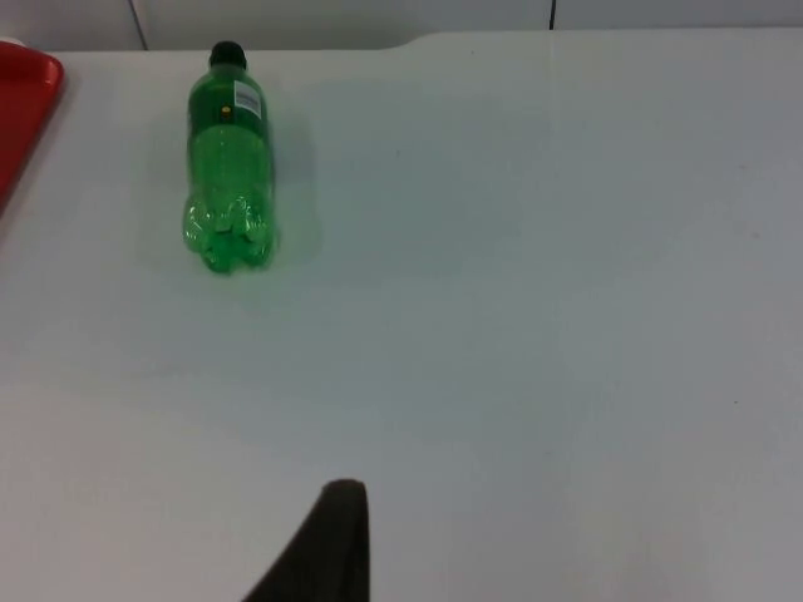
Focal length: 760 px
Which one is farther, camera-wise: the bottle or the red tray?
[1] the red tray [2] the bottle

[1] the red tray

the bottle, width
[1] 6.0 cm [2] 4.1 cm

[1] 6.0 cm

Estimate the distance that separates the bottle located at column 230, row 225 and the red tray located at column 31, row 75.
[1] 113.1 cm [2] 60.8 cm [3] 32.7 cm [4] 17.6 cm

[3] 32.7 cm

